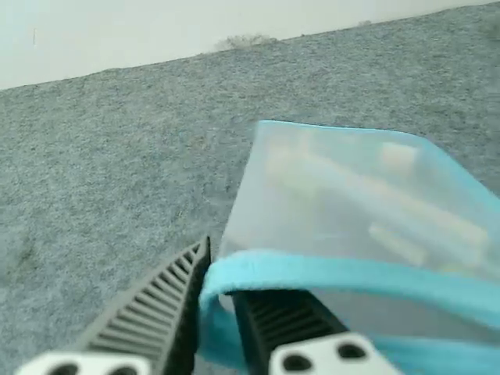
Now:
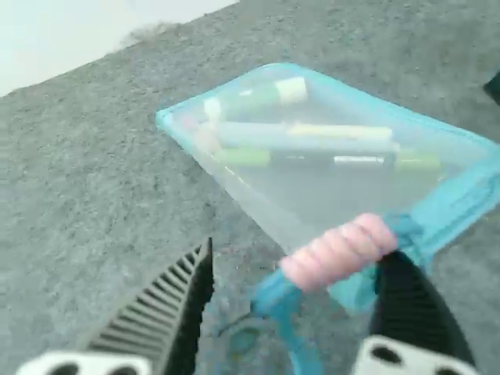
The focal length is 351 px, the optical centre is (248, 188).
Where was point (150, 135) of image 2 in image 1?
[230, 137]
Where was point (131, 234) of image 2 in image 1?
[196, 229]
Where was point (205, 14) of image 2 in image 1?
[302, 35]
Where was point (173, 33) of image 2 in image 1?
[268, 47]
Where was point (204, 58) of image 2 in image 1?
[295, 76]
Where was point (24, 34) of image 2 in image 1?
[131, 18]
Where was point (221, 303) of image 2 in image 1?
hidden
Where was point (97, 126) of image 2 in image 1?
[180, 117]
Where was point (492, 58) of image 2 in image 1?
out of view
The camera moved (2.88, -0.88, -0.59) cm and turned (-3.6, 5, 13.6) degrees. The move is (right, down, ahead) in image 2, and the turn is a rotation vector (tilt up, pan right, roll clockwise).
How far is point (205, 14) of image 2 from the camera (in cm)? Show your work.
Match in image 1: (302, 35)
Lens distortion: small
Corrected for the turn = (302, 35) rotated by (3.6, -5, -13.6) degrees = (231, 4)
Parallax in x = 231 - 205 = 26 px
Pixels from centre = 231 - 248 = -17 px
Depth = (focal length * move right - pixels from centre * move ahead) / parallax = (351 * 2.88 - (-17) * (-0.59)) / 26 = (1010.88 - 10.03) / 26 = 1000.85 / 26 = 38.5 cm
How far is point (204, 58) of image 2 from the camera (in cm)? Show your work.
Match in image 1: (295, 76)
Lens distortion: small
Corrected for the turn = (295, 76) rotated by (3.6, -5, -13.6) degrees = (234, 47)
Parallax in x = 234 - 204 = 30 px
Pixels from centre = 234 - 248 = -14 px
Depth = (focal length * move right - pixels from centre * move ahead) / parallax = (351 * 2.88 - (-14) * (-0.59)) / 30 = (1010.88 - 8.26) / 30 = 1002.62 / 30 = 33.4 cm
